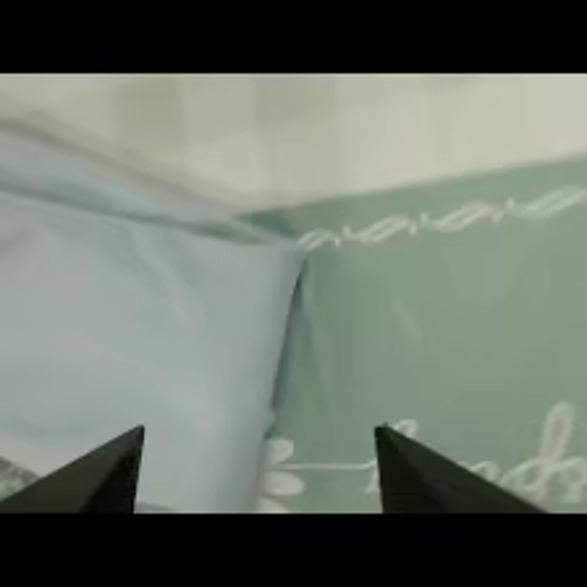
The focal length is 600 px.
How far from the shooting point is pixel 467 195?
273 millimetres

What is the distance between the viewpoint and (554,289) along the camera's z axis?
0.878 ft

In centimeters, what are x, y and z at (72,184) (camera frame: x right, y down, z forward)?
(-10.9, -8.4, 35.8)

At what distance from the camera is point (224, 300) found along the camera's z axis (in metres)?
0.332

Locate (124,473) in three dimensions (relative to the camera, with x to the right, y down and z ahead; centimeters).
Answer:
(-3.7, 4.2, 17.2)

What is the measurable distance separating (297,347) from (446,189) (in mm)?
109

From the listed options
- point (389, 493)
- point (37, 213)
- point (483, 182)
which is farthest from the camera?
point (37, 213)

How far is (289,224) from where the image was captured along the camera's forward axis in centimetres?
31.0

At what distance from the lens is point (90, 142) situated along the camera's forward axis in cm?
34.6

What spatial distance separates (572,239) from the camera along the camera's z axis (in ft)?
0.852

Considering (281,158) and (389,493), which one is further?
(281,158)

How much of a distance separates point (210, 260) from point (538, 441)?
0.616ft

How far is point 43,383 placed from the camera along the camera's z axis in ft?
1.268

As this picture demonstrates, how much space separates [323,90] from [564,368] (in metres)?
0.172

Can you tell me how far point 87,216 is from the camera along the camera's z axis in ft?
1.184

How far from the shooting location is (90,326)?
1.208 feet

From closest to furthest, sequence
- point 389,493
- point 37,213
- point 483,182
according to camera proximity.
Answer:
point 389,493 < point 483,182 < point 37,213

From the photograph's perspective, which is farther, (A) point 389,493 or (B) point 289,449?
(B) point 289,449

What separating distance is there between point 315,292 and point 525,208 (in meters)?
0.105

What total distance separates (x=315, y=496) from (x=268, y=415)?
53 mm

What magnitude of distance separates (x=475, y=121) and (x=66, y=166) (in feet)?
0.746

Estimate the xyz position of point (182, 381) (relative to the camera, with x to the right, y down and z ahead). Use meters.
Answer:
(-0.042, 0.032, 0.350)
